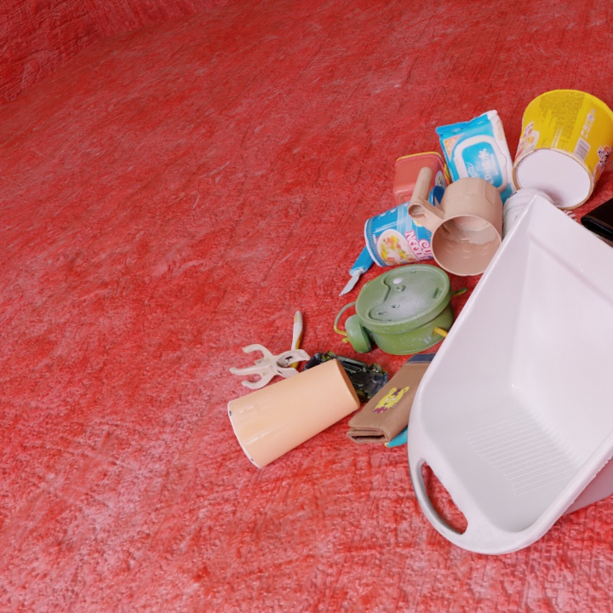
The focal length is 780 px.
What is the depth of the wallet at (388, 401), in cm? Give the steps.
Opposite edges: (434, 354), (352, 439)
True size ≈ 12.3 cm
Size in the image = √((434 - 352)² + (439 - 354)²) = 118 px
Depth = focal length · true size / size in the image = 780 · 12.3 / 118 = 81.3 cm
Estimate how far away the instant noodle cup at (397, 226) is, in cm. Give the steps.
Opposite edges: (363, 233), (444, 192)
True size ≈ 12.1 cm
Size in the image = √((444 - 363)² + (233 - 192)²) = 91 px
Depth = focal length · true size / size in the image = 780 · 12.1 / 91 = 103.7 cm
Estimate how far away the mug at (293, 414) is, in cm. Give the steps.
Opposite edges: (236, 437), (354, 388)
True size ≈ 13.5 cm
Size in the image = √((354 - 236)² + (437 - 388)²) = 128 px
Depth = focal length · true size / size in the image = 780 · 13.5 / 128 = 82.3 cm
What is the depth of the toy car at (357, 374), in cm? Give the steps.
Opposite edges: (315, 353), (379, 390)
True size ≈ 8.4 cm
Size in the image = √((379 - 315)² + (390 - 353)²) = 74 px
Depth = focal length · true size / size in the image = 780 · 8.4 / 74 = 88.5 cm
